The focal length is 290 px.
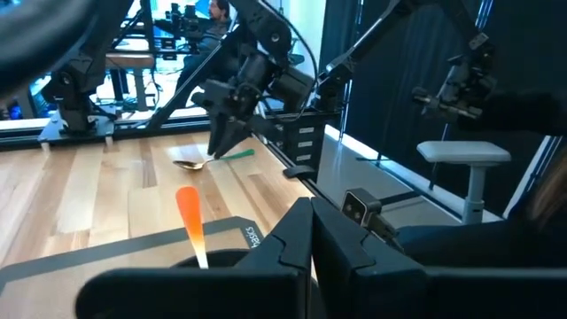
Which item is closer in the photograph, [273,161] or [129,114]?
[273,161]

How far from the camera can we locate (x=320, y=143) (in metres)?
0.849

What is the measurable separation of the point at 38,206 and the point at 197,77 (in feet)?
1.206

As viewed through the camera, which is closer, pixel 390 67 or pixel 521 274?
pixel 521 274

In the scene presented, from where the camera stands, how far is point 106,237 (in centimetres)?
36.2

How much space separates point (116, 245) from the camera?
1.156 ft

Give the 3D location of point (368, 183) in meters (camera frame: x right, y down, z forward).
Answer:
(0.601, 0.149, 2.070)

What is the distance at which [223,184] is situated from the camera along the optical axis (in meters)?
0.494

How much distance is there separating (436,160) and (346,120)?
1.893 metres

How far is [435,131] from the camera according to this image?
6.326ft

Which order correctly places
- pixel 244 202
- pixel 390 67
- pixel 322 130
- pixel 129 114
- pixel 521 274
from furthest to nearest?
pixel 390 67 → pixel 322 130 → pixel 129 114 → pixel 244 202 → pixel 521 274

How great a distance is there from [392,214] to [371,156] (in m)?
0.785

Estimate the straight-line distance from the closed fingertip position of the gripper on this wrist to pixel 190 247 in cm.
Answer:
29.3

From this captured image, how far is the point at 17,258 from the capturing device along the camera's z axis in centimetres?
32.4

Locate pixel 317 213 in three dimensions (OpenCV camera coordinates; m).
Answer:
(0.010, 0.016, 0.089)

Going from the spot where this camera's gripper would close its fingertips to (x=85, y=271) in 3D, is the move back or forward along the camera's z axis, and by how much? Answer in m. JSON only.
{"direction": "forward", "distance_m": 0.205}

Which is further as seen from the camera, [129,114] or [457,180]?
[457,180]

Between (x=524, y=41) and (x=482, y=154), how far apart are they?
0.997m

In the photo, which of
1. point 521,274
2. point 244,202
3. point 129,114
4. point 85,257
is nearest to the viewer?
point 521,274

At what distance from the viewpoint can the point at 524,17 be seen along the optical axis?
134.0cm

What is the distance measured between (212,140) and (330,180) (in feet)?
5.374

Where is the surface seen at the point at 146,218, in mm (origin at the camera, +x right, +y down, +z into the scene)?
(-196, 78, 402)

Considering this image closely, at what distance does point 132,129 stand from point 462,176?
6.352 ft

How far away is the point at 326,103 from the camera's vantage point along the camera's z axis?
823 millimetres

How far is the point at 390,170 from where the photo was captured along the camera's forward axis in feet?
7.426

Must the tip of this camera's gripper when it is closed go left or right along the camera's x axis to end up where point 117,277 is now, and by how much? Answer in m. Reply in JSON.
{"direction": "left", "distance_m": 0.031}

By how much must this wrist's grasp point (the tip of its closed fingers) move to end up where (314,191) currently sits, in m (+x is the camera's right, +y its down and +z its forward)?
(0.040, 0.030, 0.385)
